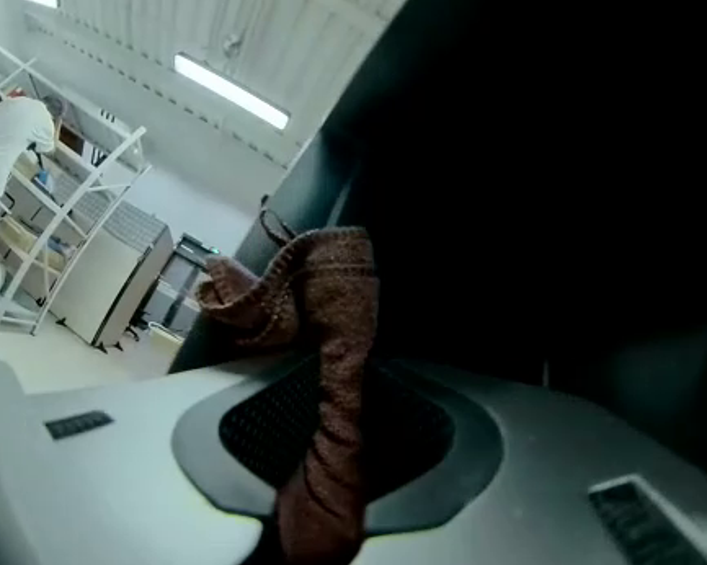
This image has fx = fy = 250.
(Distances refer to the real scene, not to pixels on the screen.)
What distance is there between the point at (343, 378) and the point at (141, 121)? It comes to 11.9ft.
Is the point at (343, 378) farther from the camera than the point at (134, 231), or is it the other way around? The point at (134, 231) is further.
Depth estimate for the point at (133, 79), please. It's 5.4ft away.
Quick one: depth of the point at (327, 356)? Around 0.3ft.
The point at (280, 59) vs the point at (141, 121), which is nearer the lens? That's the point at (280, 59).
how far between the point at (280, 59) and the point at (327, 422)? Best guess: 7.8ft.
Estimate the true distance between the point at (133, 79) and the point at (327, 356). About 12.6ft.
